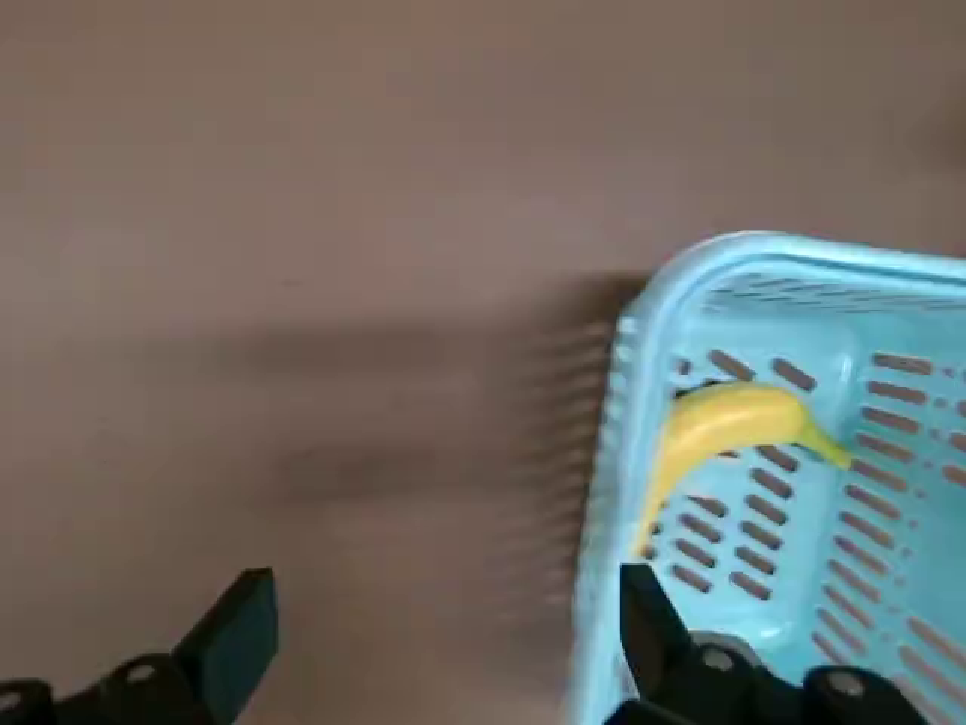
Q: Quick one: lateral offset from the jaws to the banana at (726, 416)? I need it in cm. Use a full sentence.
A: With respect to the gripper tips, the lateral displacement of the banana at (726, 416) is 15.3 centimetres to the right.
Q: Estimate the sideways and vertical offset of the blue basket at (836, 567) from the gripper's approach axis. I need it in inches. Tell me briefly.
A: Go 9.1 inches to the right and 3.8 inches down.
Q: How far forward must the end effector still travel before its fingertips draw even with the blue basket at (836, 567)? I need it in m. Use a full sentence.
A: The blue basket at (836, 567) lies ahead of the gripper tips, along the gripper axis, by 0.202 metres.
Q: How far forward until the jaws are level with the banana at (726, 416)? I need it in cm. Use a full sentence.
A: Along where the gripper points, the separation between its tips and the banana at (726, 416) is 19.6 centimetres.
